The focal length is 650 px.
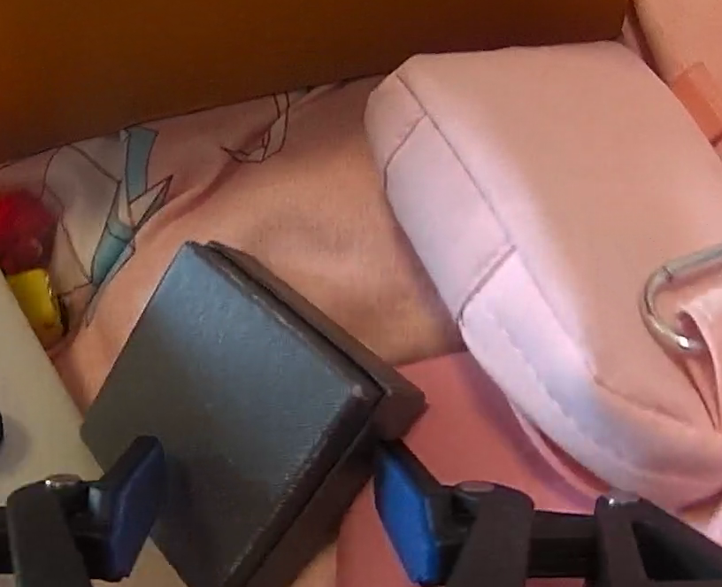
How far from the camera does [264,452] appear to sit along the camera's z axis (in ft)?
0.43

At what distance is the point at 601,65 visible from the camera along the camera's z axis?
16.3cm

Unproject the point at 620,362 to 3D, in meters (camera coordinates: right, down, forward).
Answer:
(0.051, 0.013, 0.121)

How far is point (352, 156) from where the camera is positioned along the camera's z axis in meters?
0.21

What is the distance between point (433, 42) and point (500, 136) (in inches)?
2.83

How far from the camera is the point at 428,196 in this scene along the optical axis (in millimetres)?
158

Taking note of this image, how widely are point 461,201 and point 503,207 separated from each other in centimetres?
1.1

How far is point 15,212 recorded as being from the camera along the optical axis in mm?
220

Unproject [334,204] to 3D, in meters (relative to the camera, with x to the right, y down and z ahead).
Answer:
(-0.008, -0.027, 0.204)

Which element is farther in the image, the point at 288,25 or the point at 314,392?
the point at 288,25

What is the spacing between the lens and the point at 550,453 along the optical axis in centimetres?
14.4

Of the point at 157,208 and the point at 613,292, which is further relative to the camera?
the point at 157,208

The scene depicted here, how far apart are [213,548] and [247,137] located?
0.14 metres

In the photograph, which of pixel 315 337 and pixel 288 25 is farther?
pixel 288 25

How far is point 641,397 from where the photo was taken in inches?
4.63

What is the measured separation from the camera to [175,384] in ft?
0.48

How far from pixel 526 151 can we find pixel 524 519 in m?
0.09
